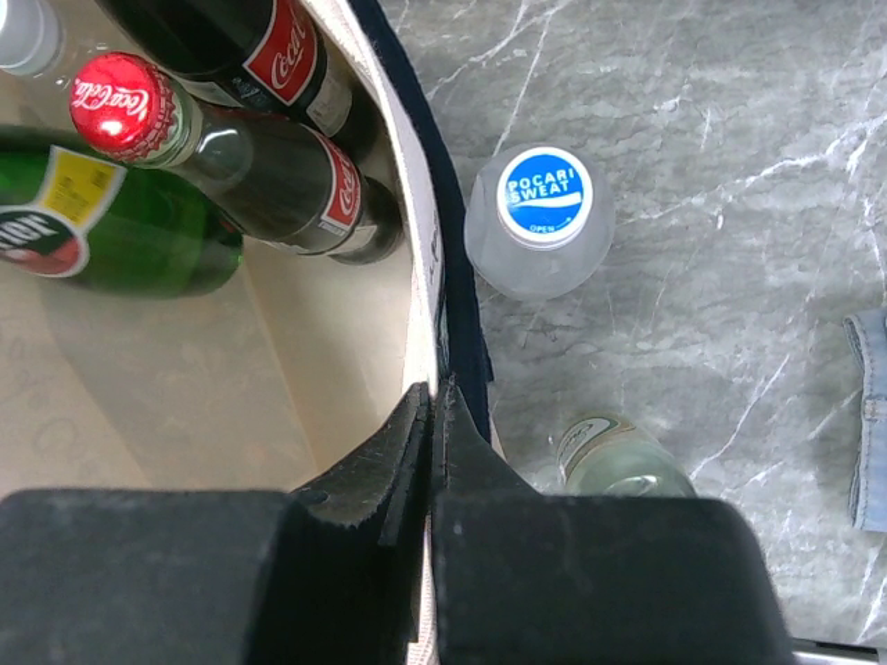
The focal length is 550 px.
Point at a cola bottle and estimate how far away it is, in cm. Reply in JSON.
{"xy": [272, 172], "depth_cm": 20.4}
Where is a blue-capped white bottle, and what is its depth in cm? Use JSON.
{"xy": [541, 222], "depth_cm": 16.9}
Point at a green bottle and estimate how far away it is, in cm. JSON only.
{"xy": [90, 222], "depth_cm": 20.4}
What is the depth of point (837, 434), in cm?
35.7
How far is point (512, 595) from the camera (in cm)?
3.0
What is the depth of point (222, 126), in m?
0.18
